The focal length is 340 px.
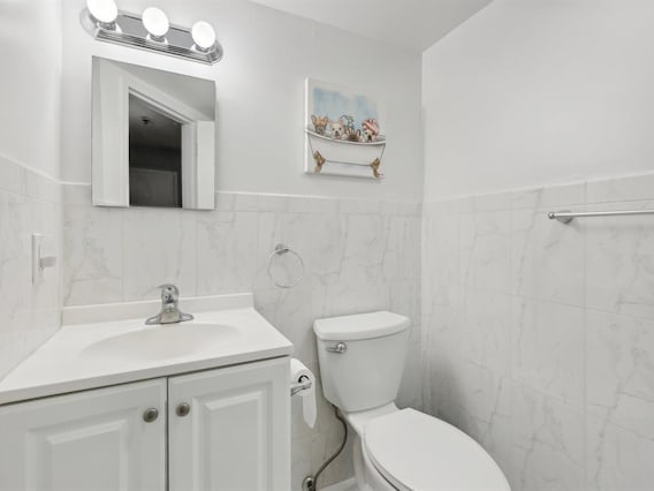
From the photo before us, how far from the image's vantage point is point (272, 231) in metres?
1.48

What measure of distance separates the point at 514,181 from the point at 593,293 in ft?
1.68

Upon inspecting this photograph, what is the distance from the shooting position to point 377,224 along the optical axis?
1719 mm

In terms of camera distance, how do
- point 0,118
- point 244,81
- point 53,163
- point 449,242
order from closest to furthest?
1. point 0,118
2. point 53,163
3. point 244,81
4. point 449,242

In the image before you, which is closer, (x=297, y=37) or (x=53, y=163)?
(x=53, y=163)

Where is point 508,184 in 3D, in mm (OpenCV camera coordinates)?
(762, -254, 1426)

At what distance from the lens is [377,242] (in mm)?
1719

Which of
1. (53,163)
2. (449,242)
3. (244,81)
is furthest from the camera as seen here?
(449,242)

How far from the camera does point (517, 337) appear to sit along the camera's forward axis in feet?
4.52

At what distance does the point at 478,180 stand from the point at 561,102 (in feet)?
1.37

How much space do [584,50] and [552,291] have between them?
849 mm

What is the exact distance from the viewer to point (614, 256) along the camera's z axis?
1.09 meters

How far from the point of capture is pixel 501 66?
1.45m

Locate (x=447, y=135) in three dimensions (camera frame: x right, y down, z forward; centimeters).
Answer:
(61, -56, 171)

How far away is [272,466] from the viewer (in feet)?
3.13

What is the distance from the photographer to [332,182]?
5.32 feet

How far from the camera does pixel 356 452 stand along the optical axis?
56.6 inches

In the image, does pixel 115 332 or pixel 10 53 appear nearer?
pixel 10 53

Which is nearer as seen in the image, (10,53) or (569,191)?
(10,53)

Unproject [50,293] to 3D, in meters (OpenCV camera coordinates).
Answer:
(-0.86, 0.15, 1.03)

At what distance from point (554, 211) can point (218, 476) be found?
139 centimetres

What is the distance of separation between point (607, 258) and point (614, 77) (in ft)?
1.91

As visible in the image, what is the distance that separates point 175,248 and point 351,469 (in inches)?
53.2
